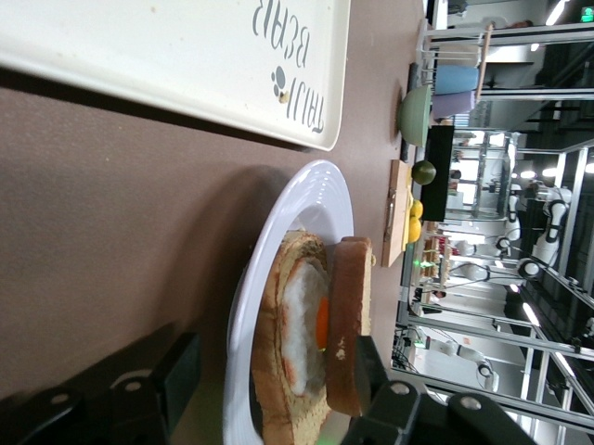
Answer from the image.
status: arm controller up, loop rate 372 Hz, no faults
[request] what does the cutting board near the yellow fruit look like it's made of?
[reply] It looks like it's made of wood.
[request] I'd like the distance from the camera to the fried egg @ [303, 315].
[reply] It's 0.216 m away.
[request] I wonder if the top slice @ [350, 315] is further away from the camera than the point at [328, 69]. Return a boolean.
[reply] false
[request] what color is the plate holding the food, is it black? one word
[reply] White
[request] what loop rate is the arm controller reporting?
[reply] The arm controller is reporting a loop rate of 372 Hz.
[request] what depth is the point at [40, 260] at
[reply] It's 0.106 m away.
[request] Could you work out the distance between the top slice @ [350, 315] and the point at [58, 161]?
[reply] About 0.149 m.
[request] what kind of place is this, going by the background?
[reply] It looks like a robotics lab or workshop, with robot arms and metal frames.
